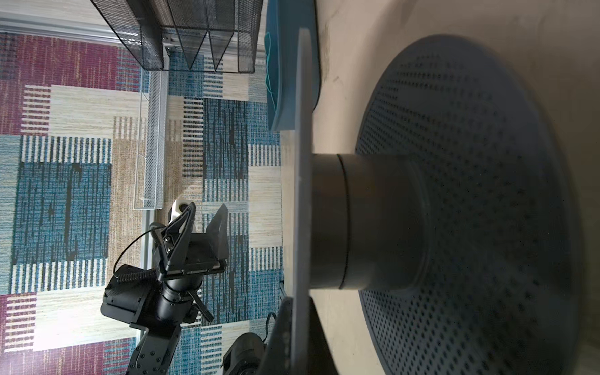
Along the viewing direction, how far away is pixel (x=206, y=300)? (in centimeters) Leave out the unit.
71.1

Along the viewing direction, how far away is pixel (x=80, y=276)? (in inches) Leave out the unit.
24.8

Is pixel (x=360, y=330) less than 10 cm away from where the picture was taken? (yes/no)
No

